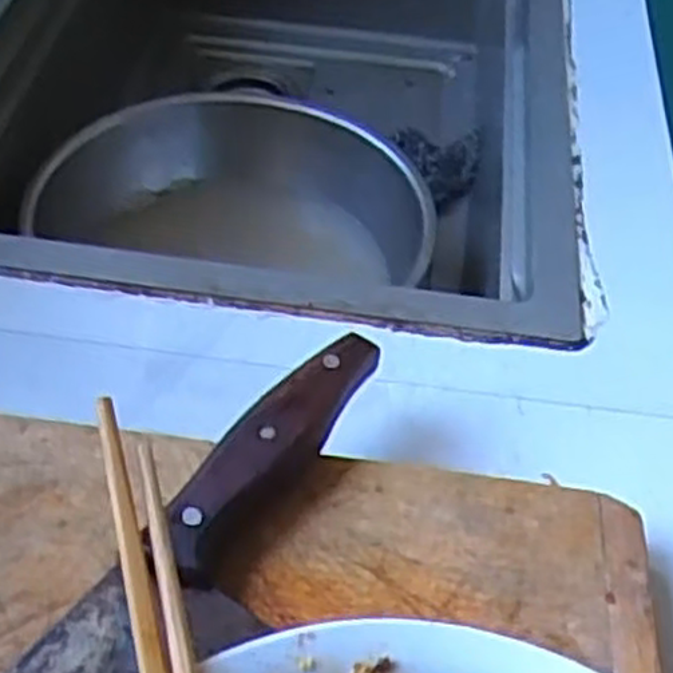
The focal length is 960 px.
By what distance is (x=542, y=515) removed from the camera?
371 mm

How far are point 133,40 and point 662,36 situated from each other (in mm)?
652

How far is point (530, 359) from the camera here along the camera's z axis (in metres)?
0.47

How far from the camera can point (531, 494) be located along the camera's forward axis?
0.38 m

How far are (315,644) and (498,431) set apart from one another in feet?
0.64

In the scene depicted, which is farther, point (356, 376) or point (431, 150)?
point (431, 150)

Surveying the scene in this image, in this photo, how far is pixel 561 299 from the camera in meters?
0.49

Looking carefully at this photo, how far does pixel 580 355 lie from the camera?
47.3 cm

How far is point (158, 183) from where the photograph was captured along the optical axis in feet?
2.64

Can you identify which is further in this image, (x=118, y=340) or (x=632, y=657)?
(x=118, y=340)

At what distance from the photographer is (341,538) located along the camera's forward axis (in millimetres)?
360

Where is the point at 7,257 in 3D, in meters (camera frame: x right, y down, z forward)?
(-0.171, -0.041, 0.498)

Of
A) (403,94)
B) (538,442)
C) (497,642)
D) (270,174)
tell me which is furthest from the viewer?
(403,94)

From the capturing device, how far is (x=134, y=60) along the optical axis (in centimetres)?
106.6

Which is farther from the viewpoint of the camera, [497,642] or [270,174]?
[270,174]

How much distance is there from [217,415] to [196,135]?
1.344 ft

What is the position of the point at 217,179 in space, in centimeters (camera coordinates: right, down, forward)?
(-10.1, -13.1, 81.5)

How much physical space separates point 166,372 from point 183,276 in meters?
0.06

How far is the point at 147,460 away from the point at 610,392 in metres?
0.26

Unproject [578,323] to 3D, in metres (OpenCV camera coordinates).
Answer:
(0.121, -0.006, 0.485)

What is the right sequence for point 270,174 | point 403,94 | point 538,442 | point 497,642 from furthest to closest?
point 403,94, point 270,174, point 538,442, point 497,642

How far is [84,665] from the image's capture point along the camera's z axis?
0.31 m

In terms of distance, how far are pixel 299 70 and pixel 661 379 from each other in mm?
691
